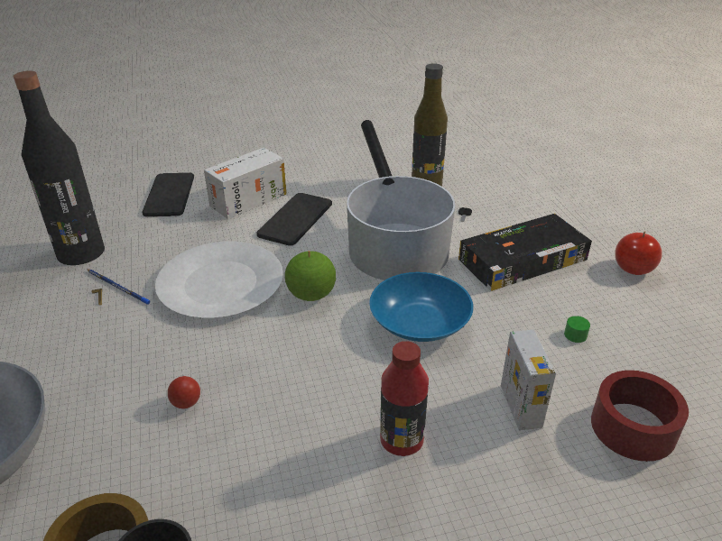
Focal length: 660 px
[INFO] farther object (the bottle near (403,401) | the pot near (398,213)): The pot
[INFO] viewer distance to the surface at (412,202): 113 centimeters
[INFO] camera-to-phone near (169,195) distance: 123 centimeters
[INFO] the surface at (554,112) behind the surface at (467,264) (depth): 50 centimeters
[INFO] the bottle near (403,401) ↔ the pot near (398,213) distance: 50 centimeters
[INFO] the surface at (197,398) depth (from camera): 81 centimeters
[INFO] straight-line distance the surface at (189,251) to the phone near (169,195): 21 centimeters
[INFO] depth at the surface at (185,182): 127 centimeters
